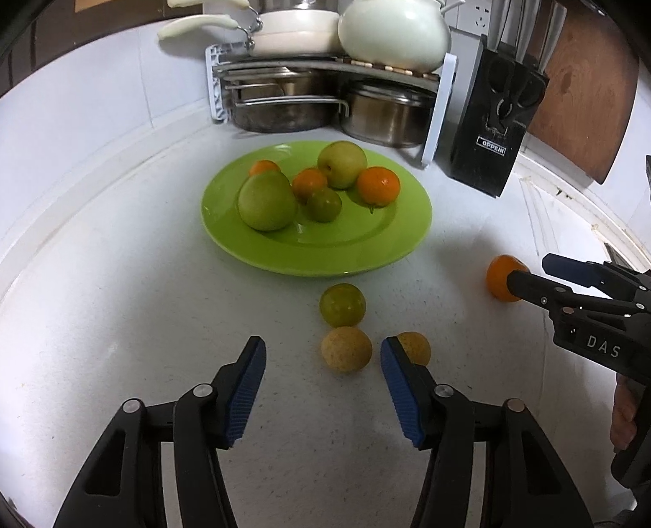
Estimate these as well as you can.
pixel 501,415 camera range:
59 mm
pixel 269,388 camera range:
135 mm
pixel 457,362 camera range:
149 mm
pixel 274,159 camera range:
287 mm
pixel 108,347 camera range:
135 mm
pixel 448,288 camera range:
190 mm
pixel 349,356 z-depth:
130 mm
